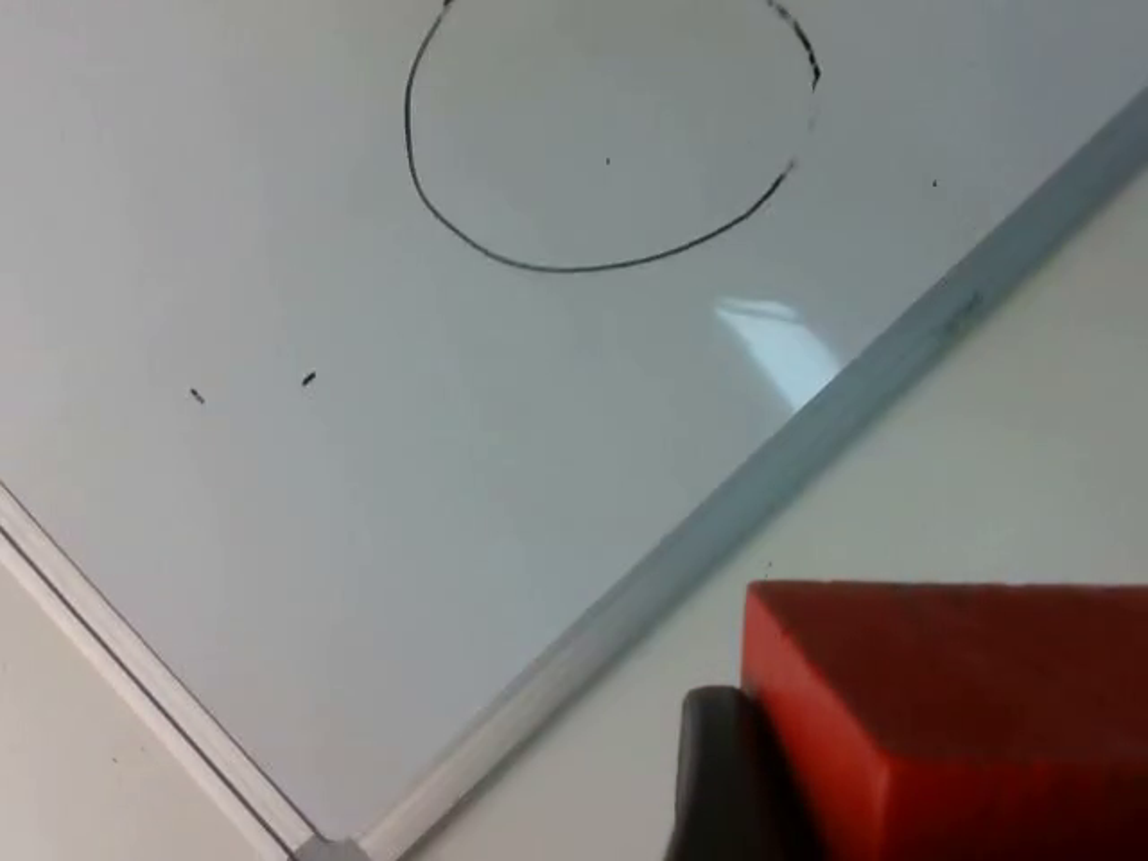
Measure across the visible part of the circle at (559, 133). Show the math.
Real span ≈ 13.9 cm
Edge pixels: (413, 133), (804, 133)
Span in pixels = 804 − 413 = 391 px
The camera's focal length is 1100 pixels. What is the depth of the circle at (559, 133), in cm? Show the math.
Depth = focal length × real span / span in pixels = 1100 × 13.9 / 391 = 39.1 cm
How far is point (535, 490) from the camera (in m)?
0.38
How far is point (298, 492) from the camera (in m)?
0.37
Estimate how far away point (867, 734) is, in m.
0.08
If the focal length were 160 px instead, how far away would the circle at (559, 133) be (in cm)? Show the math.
Depth = focal length × real span / span in pixels = 160 × 13.9 / 391 = 5.7 cm
